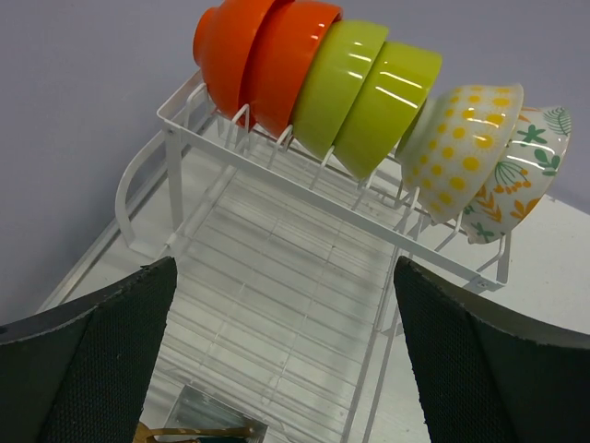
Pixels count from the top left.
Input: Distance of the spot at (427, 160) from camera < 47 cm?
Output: yes
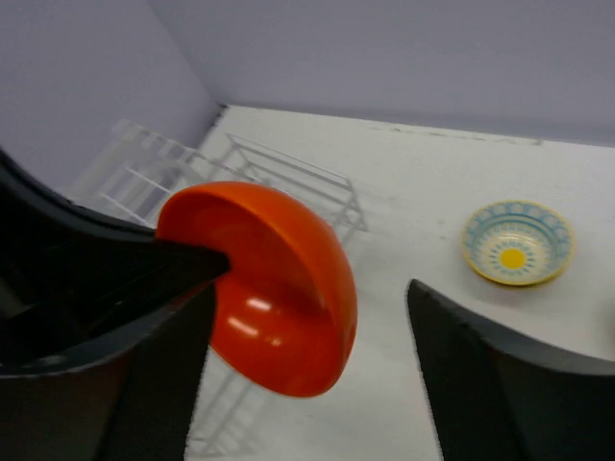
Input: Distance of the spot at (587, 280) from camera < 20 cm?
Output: no
